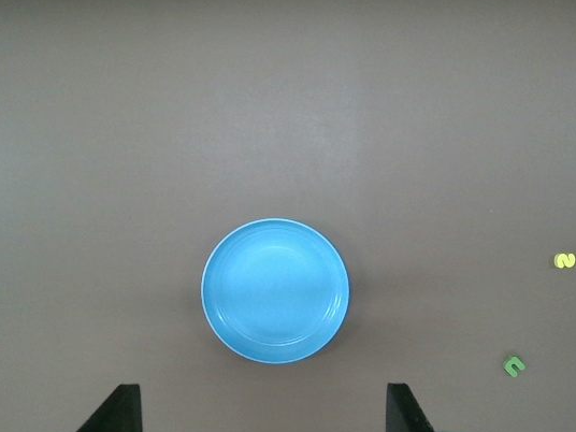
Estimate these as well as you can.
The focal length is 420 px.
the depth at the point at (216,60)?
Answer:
~57 cm
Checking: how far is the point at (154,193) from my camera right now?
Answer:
~57 cm
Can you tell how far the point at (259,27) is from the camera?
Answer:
~56 cm
